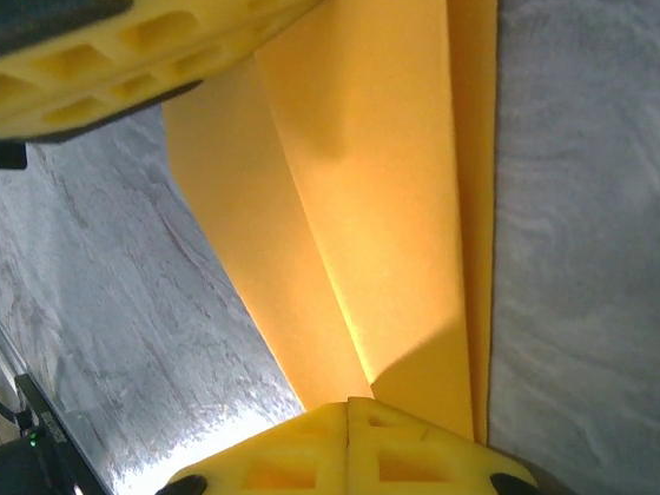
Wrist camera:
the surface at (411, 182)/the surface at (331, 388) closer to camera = The surface at (411, 182)
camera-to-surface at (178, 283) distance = 0.146 m
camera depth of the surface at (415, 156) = 0.067 m
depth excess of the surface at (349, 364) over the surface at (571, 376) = 0.027 m
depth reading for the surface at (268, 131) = 0.090 m
